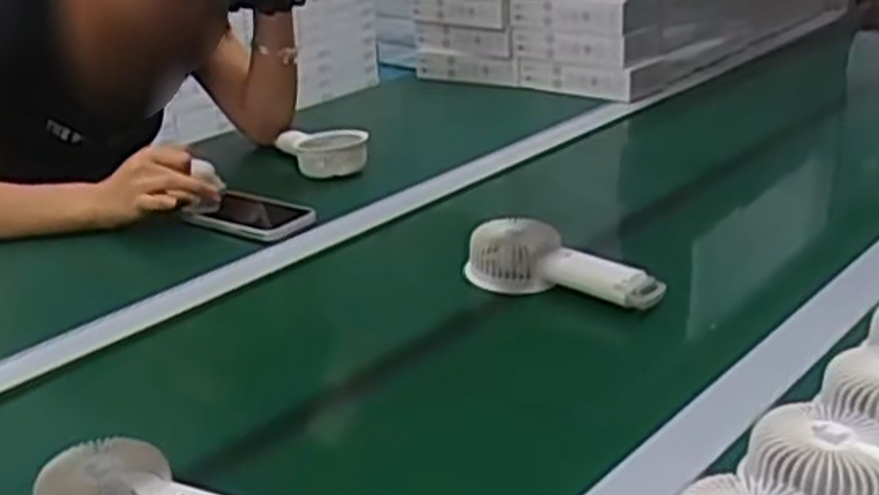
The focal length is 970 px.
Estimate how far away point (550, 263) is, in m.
0.823
